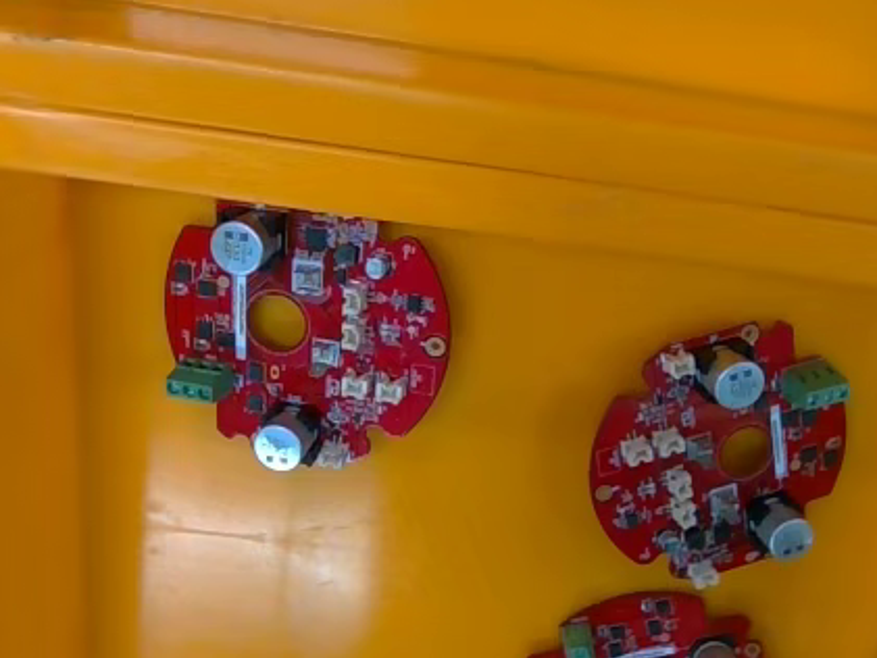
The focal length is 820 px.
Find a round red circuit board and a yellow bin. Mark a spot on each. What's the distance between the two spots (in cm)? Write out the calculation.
Round red circuit board: pixel (376, 330), depth ≈ 24.9 cm
Yellow bin: pixel (761, 7), depth ≈ 23.1 cm
Offset in the image plane ≈ 14.4 cm
Depth offset = 24.9 - 23.1 = 1.8 cm
Distance = sqrt(offset in the image plane^2 + depth offset^2) = sqrt(14.4^2 + 1.8^2) = 14.5 cm
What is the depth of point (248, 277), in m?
0.248
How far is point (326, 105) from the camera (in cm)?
17.6
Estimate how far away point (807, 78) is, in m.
0.238
